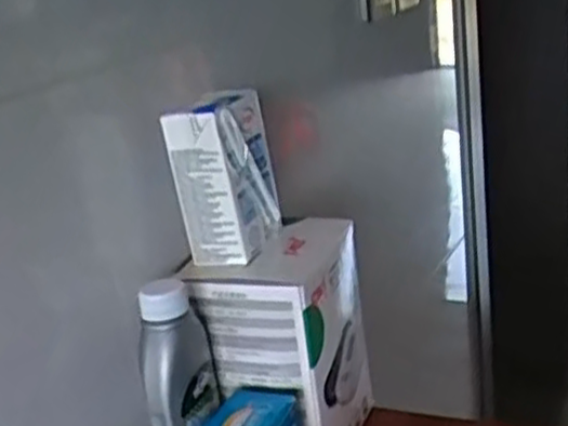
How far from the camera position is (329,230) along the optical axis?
0.629m

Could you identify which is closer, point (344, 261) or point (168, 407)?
point (168, 407)

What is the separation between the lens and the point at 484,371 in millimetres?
1301

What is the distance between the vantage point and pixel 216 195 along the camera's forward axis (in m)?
0.559

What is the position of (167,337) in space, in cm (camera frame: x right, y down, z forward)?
(-7.2, 7.7, 53.0)

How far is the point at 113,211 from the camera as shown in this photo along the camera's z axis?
0.589m

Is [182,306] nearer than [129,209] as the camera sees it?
Yes

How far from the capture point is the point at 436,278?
6.566 feet

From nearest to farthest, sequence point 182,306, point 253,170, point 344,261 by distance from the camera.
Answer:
point 182,306
point 253,170
point 344,261

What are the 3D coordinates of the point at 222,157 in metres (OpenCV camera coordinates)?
(-0.039, -0.036, 0.549)

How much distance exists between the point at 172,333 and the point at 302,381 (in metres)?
0.095

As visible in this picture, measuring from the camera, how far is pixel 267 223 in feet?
1.964

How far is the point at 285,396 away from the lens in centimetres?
55.4

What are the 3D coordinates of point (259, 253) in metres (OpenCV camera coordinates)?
(-0.017, 0.028, 0.579)

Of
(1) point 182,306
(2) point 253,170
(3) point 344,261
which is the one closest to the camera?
(1) point 182,306

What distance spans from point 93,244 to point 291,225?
0.140 metres

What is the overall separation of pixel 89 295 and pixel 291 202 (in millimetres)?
1500

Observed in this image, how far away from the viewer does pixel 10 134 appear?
23.02 inches

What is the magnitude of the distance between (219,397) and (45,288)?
0.462 feet

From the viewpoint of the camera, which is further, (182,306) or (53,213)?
(53,213)

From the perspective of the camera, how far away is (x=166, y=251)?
58.7 cm

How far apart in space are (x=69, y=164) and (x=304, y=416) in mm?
234

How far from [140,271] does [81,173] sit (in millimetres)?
78
